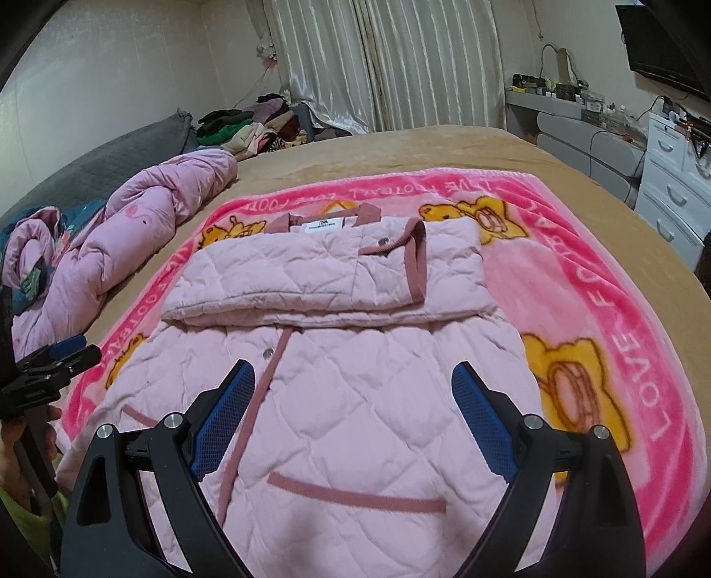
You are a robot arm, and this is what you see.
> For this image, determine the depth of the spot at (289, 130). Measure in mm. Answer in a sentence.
The range from the camera to the spot at (289, 130) is 2027 mm.
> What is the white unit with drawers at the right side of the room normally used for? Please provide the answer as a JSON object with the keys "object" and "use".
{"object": "white unit with drawers", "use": "storing clothes or other household items"}
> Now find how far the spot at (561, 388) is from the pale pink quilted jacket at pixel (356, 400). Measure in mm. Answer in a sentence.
The distance separating the pale pink quilted jacket at pixel (356, 400) and the spot at (561, 388) is roughly 211 mm.
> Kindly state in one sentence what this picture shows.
The picture shows a pale pink quilted garment spread on a pink patterned blanket in a bedroom, with the two fingers of a gripper in the foreground.
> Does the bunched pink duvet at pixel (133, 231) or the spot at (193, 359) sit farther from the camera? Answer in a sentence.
Of the bunched pink duvet at pixel (133, 231) and the spot at (193, 359), the more remote from the camera is the bunched pink duvet at pixel (133, 231).
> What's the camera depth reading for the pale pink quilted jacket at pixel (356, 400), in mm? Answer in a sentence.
The pale pink quilted jacket at pixel (356, 400) appears at a camera distance of 232 mm.
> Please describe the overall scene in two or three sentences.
The scene is a bedroom in which a pale pink quilted garment lies partly folded on a bright pink blanket with yellow cartoon designs. A bunched pink duvet and a pile of assorted clothes lie nearby, while light-coloured curtains, a wall-mounted screen and white drawers are visible in the background. Black gripper fingers with blue pads extend into the foreground, and another device is held by a hand at the left edge.
